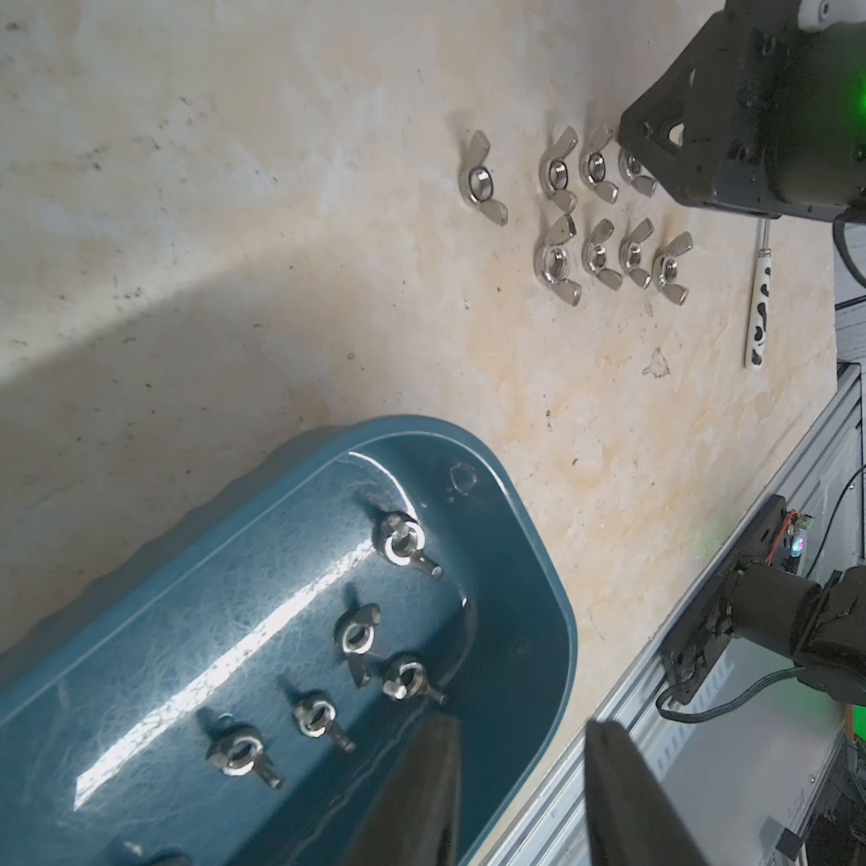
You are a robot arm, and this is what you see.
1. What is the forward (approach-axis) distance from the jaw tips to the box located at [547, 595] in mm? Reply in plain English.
Looking down the gripper's axis, the fingertips are behind the box located at [547, 595] by 97 millimetres.
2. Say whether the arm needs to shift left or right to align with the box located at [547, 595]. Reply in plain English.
In this image, the box located at [547, 595] sits on the gripper's right.
